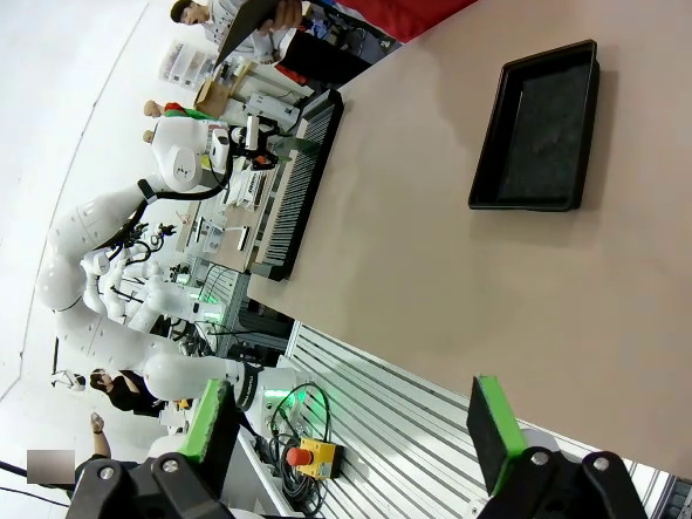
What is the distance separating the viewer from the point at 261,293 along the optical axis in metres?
1.108

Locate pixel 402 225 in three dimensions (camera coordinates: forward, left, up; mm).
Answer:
(608, -82, 49)

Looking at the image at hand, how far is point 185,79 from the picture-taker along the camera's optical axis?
499.9 centimetres

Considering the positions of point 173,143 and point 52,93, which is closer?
point 173,143

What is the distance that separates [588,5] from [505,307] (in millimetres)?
372

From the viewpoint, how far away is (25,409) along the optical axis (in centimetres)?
375.5

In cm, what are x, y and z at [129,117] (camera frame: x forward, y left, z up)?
(479.3, 281.0, 185.8)

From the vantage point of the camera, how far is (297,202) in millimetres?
990

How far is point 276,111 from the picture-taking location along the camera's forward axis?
209.11 inches

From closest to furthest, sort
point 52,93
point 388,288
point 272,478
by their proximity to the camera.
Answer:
point 388,288
point 272,478
point 52,93

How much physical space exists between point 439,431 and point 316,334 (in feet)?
1.710

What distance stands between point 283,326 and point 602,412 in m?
2.030

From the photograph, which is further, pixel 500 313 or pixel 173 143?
pixel 173 143

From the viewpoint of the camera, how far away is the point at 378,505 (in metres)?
0.663

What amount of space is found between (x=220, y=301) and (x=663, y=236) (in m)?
2.268

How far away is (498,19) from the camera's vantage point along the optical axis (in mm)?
533

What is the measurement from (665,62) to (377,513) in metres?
0.778

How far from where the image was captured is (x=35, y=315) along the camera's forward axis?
173.81 inches

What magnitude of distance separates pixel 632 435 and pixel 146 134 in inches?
220.87

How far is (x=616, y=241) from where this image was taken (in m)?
0.304

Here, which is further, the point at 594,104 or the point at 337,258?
the point at 337,258

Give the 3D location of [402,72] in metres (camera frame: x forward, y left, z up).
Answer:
(0.765, -0.110, 0.365)

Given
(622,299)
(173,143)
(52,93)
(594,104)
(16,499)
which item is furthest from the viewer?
(52,93)
